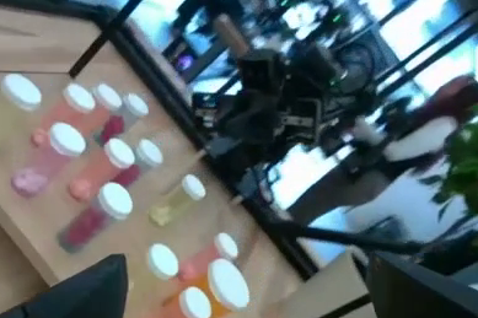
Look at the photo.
<question>how far left right up down to get on the pale yellow bottle near [15, 101]
Answer in cm. Answer in JSON. Count left and up as positive.</question>
<answer>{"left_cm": 14.4, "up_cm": 2.8}</answer>
<question>My fingers vs the pink bottle near [111, 161]: how far apart, left to right in cm? Answer in JSON. Use signs: + is left.</question>
<answer>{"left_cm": 9.1}</answer>
<question>What is the forward (approach-axis) distance from the jaw tips to the pale yellow bottle near [15, 101] in cm? Answer in JSON.</question>
<answer>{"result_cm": 17.9}</answer>
